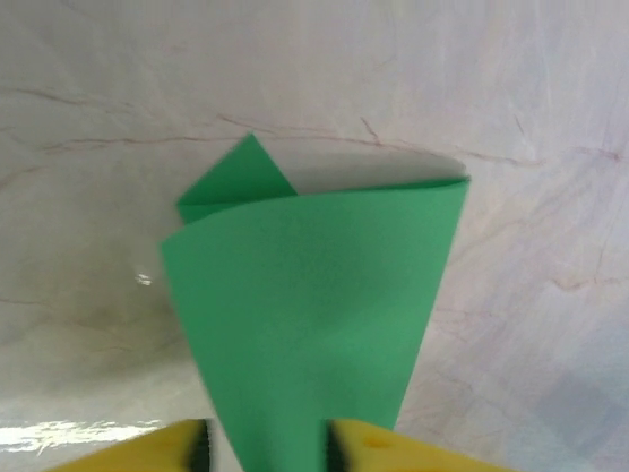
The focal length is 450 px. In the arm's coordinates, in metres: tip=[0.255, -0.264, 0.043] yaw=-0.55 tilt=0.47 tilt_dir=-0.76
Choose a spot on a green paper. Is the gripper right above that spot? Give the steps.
Green paper: at (304, 294)
Going straight down, the gripper lands at: (221, 365)
Gap right in the image ≈ 0.022 m
Gap up in the image ≈ 0.016 m
Image right, in the arm's axes = (cos(yaw), sin(yaw)) = (cos(-0.55), sin(-0.55)) = (0.853, -0.523)
Image up, in the arm's axes = (-sin(yaw), cos(yaw)) = (0.523, 0.853)
Move = gap right × image right + gap up × image up = 0.022 × (0.853, -0.523) + 0.016 × (0.523, 0.853) = (0.027, 0.002) m
Goal = tip + move = (0.255, -0.264) + (0.027, 0.002) = (0.282, -0.262) m
Distance to move = √(0.027² + 0.002²) = 0.027 m
Lined up (within 0.02 m)? 0.027 ≥ 0.02, so no
